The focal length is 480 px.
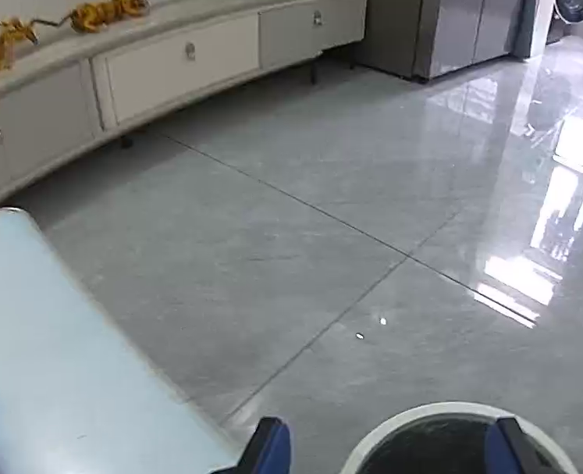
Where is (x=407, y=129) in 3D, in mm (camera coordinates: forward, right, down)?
(1548, 374, -367)

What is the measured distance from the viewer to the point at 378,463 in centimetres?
43.5

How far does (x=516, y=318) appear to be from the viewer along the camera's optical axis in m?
0.89

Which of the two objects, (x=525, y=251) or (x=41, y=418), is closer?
(x=41, y=418)

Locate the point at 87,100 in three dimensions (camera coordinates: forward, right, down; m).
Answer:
(1.210, -0.576, -0.385)

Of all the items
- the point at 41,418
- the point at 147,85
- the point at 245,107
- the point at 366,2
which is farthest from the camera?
the point at 366,2

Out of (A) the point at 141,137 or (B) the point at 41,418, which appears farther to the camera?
(A) the point at 141,137

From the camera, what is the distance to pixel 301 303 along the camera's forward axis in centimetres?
94.3

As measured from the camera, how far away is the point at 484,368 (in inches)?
31.11

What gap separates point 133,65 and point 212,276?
700 millimetres

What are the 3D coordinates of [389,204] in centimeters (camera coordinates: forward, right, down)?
(120.1, 24.7, -8.3)

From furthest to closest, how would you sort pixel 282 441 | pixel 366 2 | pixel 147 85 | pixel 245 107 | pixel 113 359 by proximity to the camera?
pixel 366 2 > pixel 245 107 > pixel 147 85 > pixel 113 359 > pixel 282 441

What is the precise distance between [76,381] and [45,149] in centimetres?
111.2

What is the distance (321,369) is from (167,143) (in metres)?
0.99

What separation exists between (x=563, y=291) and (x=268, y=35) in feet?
4.13

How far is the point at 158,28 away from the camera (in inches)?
50.18

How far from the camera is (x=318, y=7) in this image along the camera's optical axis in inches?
65.86

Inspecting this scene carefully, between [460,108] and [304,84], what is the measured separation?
621mm

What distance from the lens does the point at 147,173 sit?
1.36 metres

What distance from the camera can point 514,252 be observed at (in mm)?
1049

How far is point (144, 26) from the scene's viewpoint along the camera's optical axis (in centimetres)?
126.2

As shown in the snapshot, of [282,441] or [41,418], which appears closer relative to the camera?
[282,441]

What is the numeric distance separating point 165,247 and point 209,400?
43.6cm
